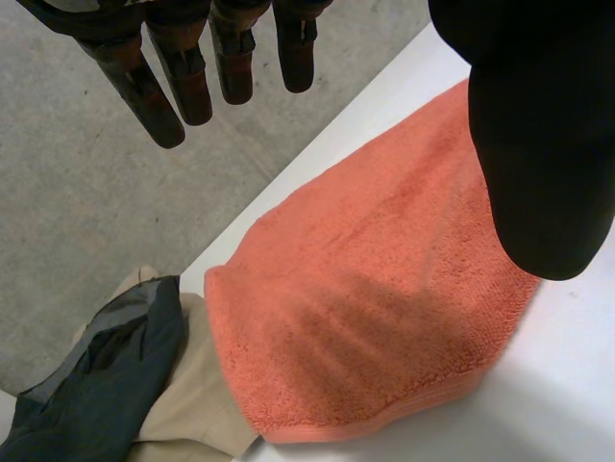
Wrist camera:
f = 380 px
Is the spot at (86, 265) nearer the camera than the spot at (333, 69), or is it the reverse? The spot at (86, 265).
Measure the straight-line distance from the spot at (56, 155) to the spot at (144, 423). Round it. Roughly 47 cm.
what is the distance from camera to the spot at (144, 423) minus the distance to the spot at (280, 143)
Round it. Roughly -44 cm.
